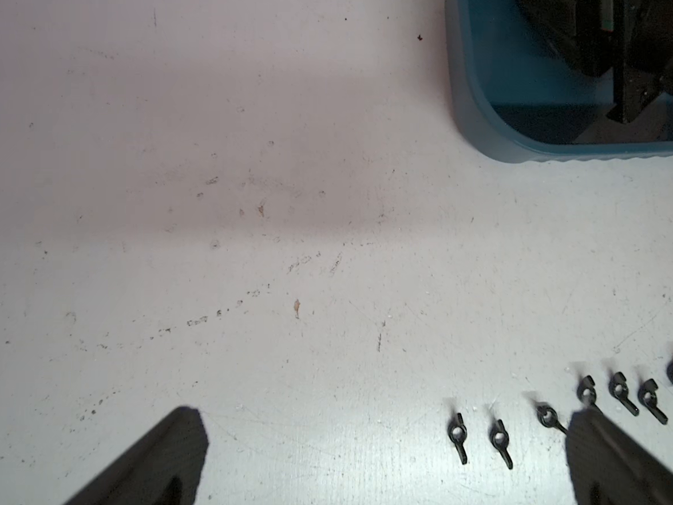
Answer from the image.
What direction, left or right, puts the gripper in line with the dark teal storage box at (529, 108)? right
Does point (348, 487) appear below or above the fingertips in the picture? below
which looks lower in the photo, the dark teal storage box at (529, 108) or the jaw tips the jaw tips
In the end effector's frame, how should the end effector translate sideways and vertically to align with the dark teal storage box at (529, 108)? right 10.3 centimeters and up 2.8 centimeters
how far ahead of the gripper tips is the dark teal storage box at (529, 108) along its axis 21.1 centimeters
